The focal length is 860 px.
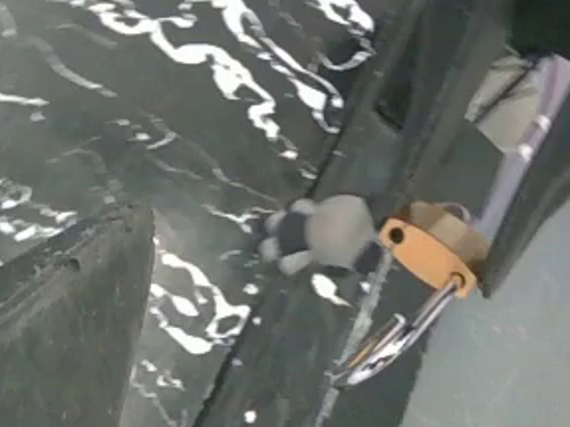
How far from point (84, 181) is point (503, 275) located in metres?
0.25

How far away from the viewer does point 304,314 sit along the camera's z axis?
49.6cm

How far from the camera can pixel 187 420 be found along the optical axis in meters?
0.45

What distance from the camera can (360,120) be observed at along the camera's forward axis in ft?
1.76

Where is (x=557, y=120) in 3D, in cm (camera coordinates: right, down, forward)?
(7.1, -2.4, 21.7)

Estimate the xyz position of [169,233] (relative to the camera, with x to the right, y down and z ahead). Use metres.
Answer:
(-0.058, 0.009, 0.457)

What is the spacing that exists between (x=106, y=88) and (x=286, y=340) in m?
0.17

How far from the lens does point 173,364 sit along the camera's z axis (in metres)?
0.45

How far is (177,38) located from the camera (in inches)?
18.69

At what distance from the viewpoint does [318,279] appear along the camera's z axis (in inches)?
19.89

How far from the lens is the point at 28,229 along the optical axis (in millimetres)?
418

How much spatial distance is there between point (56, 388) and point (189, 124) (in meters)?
0.37

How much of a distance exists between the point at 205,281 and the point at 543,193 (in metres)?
0.27

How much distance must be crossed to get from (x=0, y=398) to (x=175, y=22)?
401 mm

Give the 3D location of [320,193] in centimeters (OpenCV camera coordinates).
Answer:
(2.2, -1.2, 51.0)

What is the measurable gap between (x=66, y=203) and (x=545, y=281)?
13.75 inches

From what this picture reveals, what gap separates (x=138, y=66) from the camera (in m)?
0.46

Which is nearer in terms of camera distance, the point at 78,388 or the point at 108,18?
the point at 78,388

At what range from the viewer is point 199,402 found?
1.487 feet
